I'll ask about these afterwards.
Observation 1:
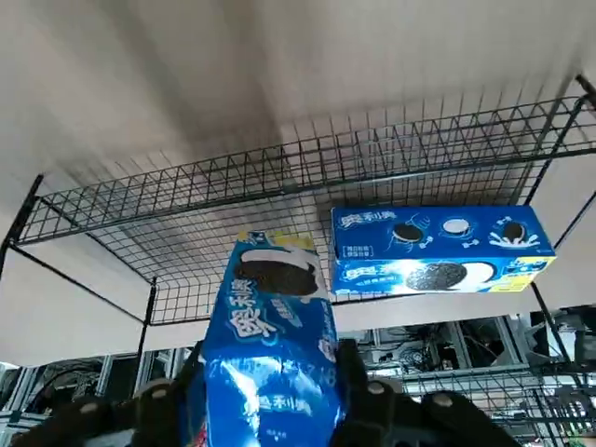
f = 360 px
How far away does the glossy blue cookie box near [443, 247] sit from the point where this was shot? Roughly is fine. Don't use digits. twenty-eight centimetres
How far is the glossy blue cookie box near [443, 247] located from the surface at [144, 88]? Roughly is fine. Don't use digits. twenty-four centimetres
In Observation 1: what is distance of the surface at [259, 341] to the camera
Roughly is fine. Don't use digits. thirteen centimetres
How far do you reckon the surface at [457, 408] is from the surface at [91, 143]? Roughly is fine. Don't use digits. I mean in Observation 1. twenty-seven centimetres
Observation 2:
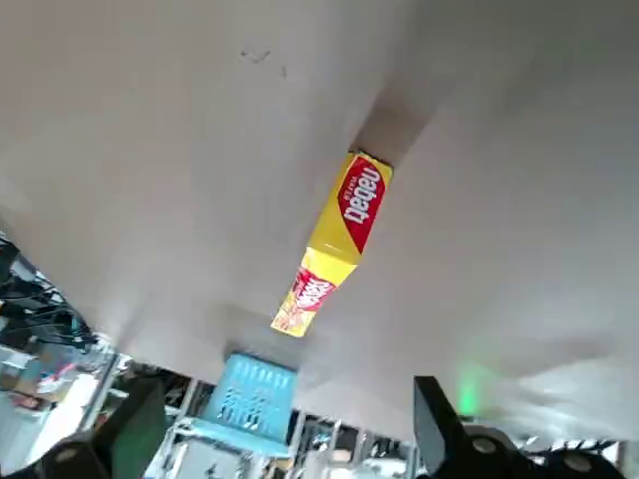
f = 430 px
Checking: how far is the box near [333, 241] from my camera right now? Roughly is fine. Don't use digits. twenty-eight centimetres
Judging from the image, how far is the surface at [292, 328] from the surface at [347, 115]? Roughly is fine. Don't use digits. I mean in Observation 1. sixteen centimetres
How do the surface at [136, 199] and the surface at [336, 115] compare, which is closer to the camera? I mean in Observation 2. the surface at [336, 115]
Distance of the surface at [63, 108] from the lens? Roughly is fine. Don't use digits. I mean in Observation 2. thirty-six centimetres
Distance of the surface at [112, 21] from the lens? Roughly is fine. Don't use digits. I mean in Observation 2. twenty-seven centimetres
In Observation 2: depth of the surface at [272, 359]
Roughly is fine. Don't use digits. ninety-six centimetres
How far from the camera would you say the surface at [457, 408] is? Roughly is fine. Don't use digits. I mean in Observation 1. nine centimetres
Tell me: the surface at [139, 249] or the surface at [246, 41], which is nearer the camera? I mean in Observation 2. the surface at [246, 41]
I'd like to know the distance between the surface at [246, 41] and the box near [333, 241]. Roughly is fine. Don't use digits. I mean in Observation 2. fourteen centimetres
